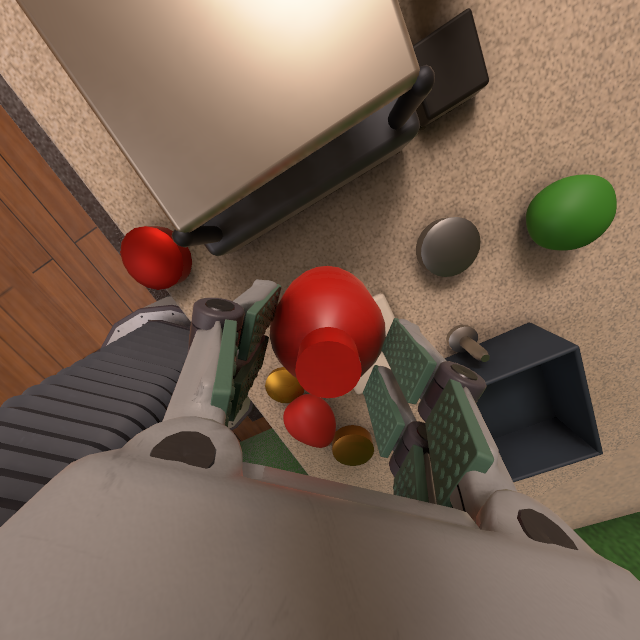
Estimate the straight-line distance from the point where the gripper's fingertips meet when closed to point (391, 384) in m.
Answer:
0.037

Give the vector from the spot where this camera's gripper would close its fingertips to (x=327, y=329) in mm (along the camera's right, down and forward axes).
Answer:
(1, -14, -13)

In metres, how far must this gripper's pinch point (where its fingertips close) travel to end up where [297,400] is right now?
0.261

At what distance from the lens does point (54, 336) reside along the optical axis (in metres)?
1.208

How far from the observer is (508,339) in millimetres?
340

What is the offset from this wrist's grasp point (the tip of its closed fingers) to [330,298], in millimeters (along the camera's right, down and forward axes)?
(2, -28, -7)

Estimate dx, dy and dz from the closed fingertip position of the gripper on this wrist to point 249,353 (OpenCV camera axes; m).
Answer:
(-0.029, -0.006, -0.031)

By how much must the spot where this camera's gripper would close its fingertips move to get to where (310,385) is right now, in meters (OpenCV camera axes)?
(-0.007, 0.010, -0.017)

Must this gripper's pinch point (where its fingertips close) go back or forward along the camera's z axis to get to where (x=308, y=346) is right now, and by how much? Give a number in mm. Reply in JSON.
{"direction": "back", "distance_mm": 23}

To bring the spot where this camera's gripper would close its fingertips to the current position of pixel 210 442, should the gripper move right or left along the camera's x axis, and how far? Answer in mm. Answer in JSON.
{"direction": "left", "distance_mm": 19}

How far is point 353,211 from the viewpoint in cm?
30.7

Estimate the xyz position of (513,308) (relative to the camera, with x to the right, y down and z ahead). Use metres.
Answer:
(0.261, -0.016, 0.345)

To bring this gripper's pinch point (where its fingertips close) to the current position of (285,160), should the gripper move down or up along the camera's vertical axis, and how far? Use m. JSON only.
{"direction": "up", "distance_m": 0.129}

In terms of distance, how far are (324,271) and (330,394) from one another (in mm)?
72

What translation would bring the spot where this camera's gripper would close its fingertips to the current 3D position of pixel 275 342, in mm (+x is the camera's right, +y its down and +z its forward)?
(-26, -7, 5)

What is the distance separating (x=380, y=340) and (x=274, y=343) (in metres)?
0.055

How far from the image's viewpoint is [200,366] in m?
0.060

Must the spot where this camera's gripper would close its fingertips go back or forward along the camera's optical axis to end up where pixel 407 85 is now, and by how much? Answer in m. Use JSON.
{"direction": "forward", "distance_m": 0.035}

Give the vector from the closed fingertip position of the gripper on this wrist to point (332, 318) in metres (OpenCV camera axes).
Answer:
(0.003, -0.019, -0.009)

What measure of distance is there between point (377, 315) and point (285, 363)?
2.11 inches
